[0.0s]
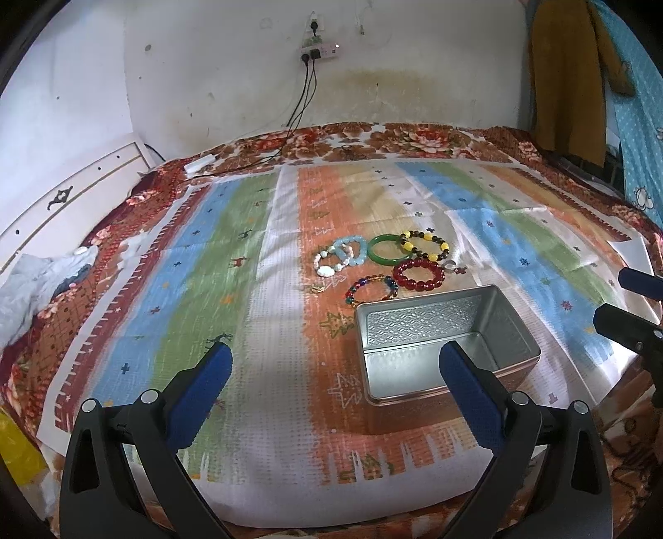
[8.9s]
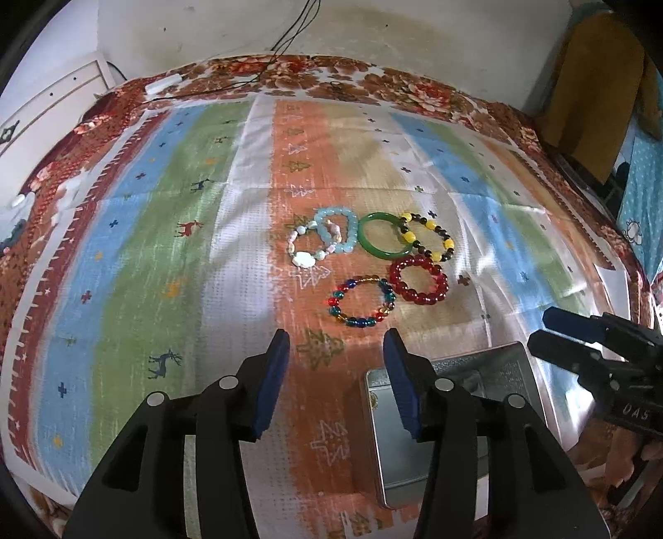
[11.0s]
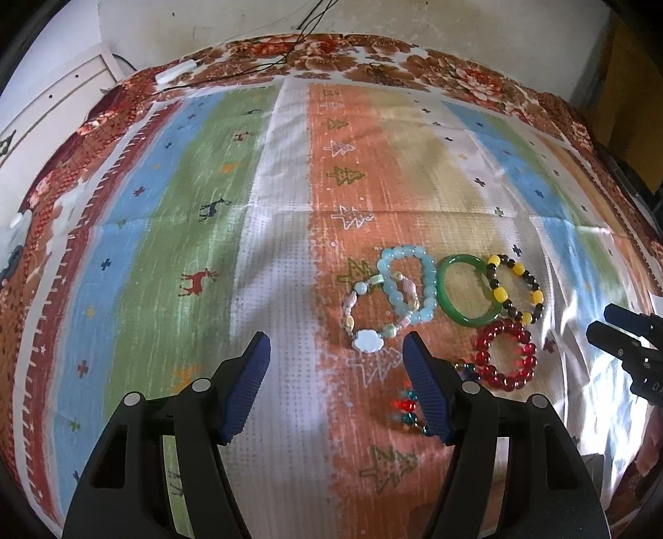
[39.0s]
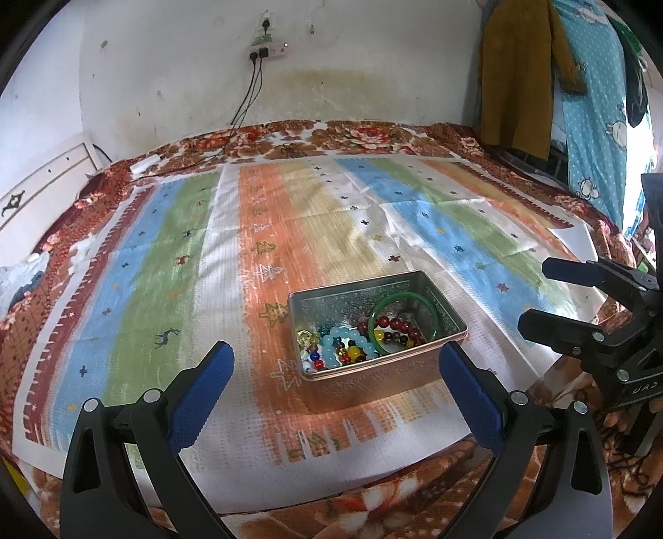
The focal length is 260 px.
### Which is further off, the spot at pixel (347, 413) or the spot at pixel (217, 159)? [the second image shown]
spot at pixel (217, 159)

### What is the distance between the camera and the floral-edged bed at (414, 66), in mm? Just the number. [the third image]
552

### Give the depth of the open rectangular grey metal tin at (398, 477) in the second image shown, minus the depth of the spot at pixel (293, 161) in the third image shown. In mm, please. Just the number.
-135

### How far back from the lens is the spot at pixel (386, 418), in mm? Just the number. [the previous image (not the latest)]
151

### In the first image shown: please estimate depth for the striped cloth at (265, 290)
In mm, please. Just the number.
328

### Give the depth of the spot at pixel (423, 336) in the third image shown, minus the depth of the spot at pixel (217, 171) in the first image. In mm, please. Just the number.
-657

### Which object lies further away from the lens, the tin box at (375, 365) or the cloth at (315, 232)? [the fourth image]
cloth

